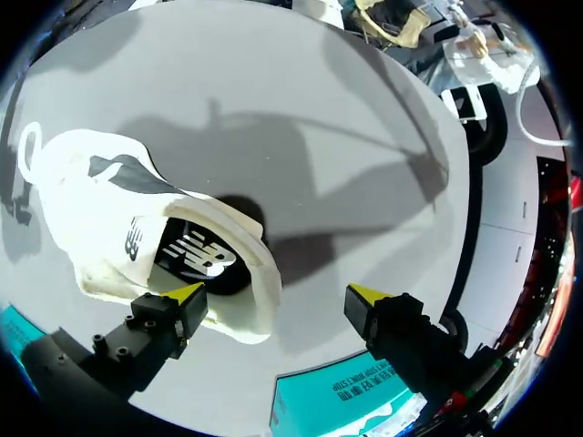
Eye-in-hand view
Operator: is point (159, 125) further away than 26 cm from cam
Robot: no
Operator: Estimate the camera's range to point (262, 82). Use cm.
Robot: 18
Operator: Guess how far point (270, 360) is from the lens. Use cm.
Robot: 24
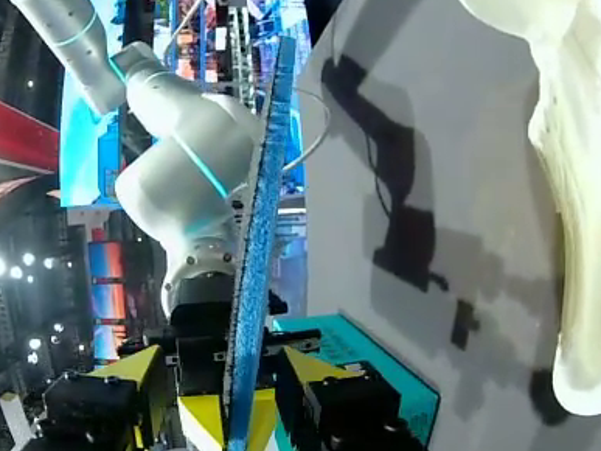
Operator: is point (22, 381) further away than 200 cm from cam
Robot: yes
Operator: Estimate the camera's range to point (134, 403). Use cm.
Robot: 7
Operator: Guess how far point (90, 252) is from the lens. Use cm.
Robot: 532
